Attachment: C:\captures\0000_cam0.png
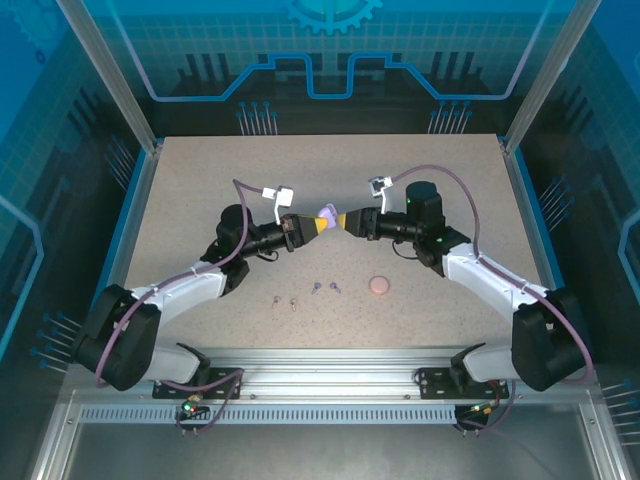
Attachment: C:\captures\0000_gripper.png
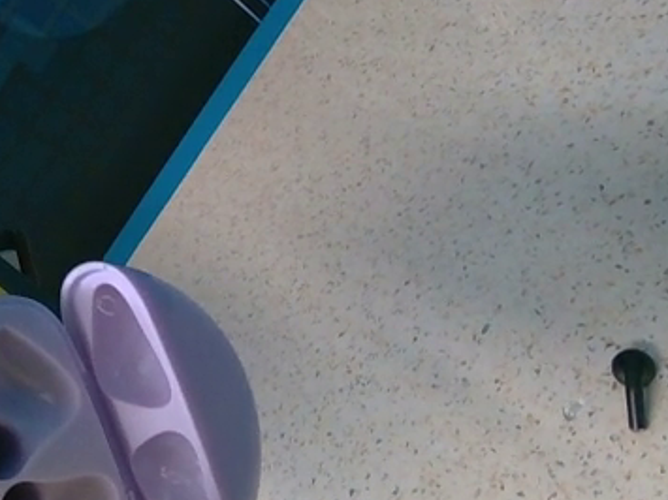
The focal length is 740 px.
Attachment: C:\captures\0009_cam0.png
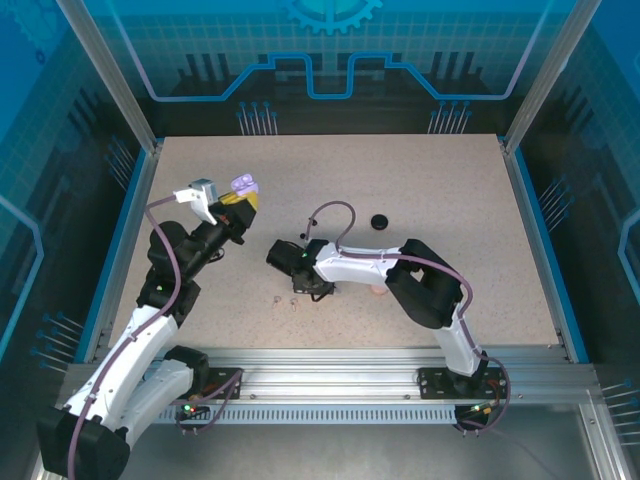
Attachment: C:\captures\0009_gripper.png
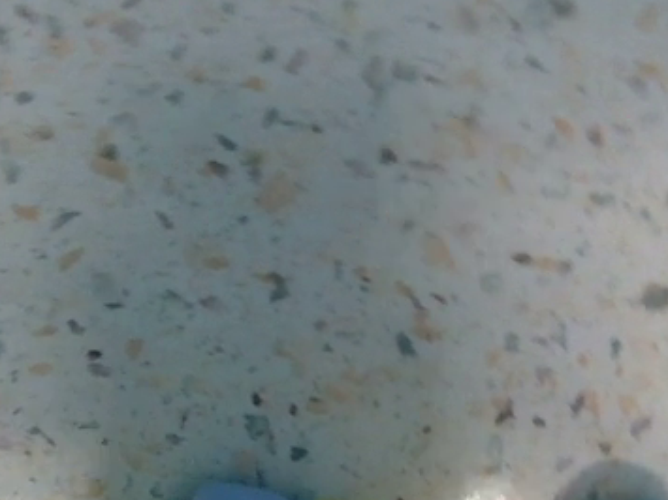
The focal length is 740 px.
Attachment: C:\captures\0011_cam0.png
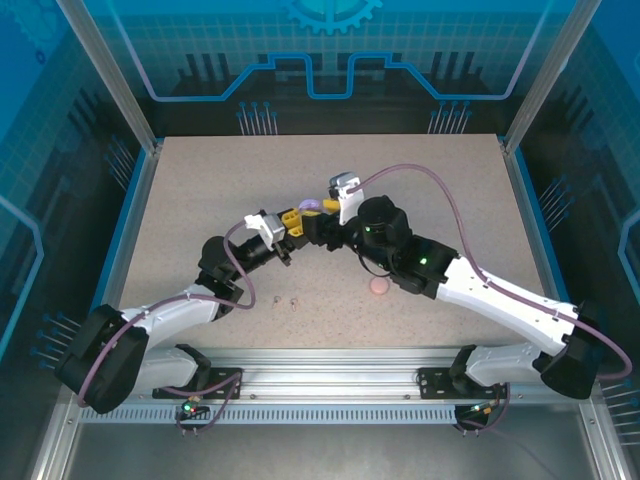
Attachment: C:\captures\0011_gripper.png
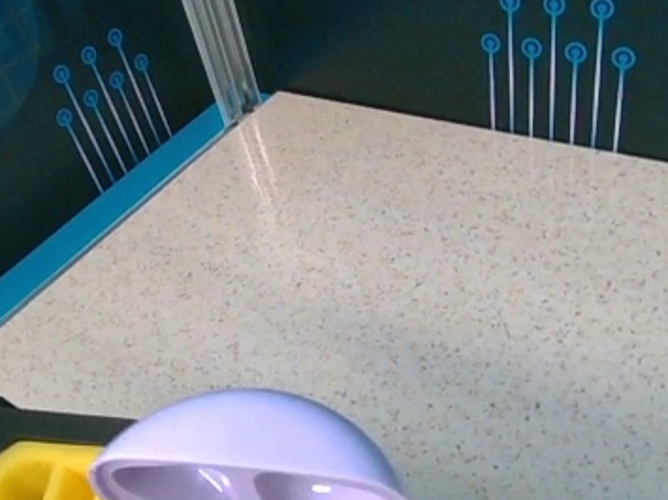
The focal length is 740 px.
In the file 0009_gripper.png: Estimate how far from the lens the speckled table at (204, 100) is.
8.5cm
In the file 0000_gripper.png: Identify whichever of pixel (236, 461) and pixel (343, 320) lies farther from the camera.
Pixel (343, 320)
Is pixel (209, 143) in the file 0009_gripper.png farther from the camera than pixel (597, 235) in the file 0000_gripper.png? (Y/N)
N
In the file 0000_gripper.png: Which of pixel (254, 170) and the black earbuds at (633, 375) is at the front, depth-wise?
The black earbuds at (633, 375)
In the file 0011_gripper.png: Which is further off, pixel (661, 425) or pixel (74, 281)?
Pixel (74, 281)
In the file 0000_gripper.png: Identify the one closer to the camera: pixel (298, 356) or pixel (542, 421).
Pixel (542, 421)
